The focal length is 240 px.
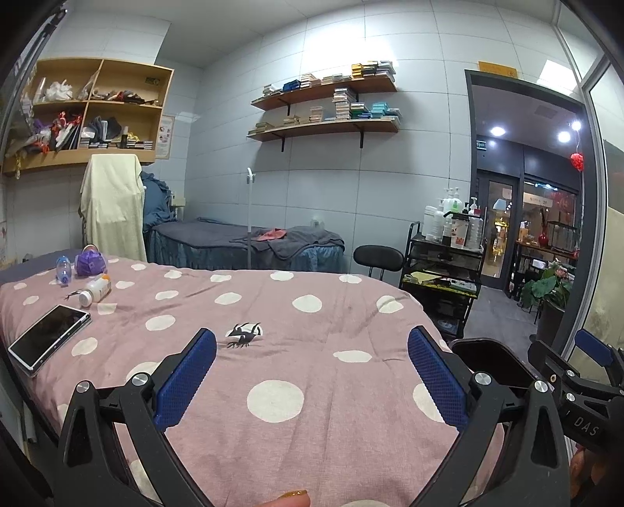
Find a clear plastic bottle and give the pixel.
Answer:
[63, 270]

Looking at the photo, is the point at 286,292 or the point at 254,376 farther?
the point at 286,292

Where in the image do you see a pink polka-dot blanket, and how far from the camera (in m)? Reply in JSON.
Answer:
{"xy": [312, 312], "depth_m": 0.513}

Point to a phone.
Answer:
[49,335]

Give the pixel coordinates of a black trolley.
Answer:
(445, 273)

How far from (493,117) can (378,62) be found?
10.418 ft

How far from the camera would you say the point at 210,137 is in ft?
7.577

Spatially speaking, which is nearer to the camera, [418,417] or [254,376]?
[418,417]

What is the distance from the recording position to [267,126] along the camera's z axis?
1628 mm

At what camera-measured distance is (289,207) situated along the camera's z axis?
1847mm

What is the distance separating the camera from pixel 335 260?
4.481 ft

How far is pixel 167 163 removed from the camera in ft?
7.887

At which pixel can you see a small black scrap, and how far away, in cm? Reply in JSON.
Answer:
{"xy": [244, 334], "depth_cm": 38.7}

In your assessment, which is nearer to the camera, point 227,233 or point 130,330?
point 130,330

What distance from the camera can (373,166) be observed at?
4.739 feet

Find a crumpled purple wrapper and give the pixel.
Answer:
(91, 262)

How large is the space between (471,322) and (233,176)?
9.823ft

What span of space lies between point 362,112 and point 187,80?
2695mm

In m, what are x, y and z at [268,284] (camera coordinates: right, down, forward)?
(-0.120, 0.062, 0.640)

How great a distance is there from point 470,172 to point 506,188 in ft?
10.976

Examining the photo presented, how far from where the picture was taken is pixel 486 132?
299.7cm

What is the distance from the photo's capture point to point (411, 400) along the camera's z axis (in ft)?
0.747

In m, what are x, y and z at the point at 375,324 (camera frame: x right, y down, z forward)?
(0.131, 0.131, 0.481)
